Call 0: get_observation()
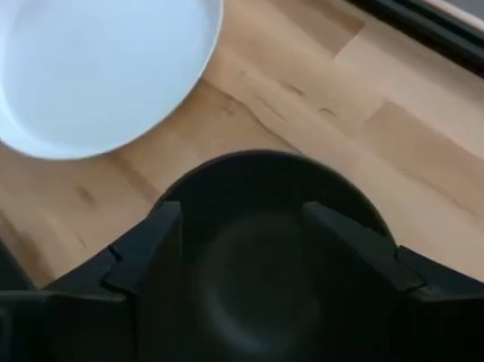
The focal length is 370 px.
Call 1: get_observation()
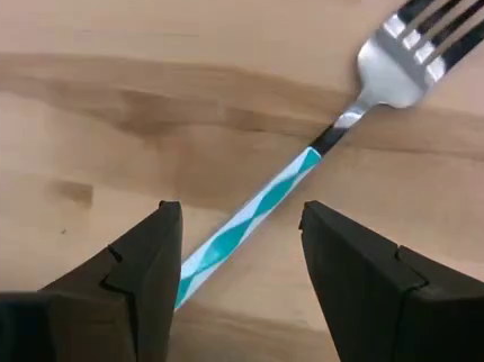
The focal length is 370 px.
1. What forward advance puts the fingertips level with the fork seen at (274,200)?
3.2cm
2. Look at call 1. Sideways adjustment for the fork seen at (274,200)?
1.2cm to the right
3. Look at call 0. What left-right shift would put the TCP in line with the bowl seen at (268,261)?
2.6cm to the right
